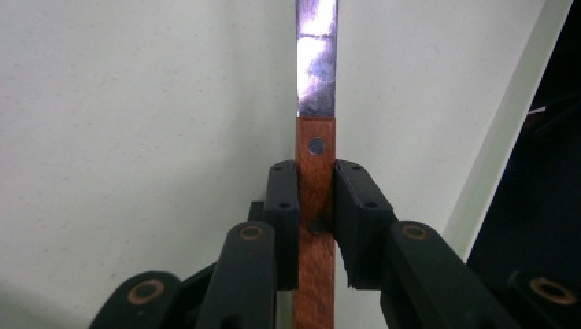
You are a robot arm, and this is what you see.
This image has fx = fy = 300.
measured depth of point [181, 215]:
4.6 in
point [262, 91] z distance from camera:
5.2 in
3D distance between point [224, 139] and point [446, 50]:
5.6 in
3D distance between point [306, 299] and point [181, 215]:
2.3 in
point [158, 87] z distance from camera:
4.6 in
